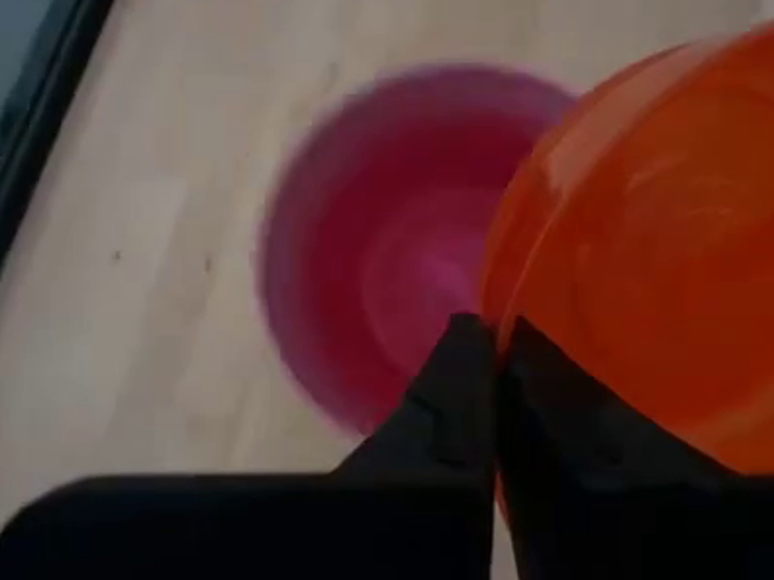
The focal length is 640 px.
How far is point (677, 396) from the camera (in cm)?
15.0
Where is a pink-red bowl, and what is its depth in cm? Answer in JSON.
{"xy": [379, 247], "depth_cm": 29.6}
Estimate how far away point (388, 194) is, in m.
0.298
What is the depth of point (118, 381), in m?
0.386
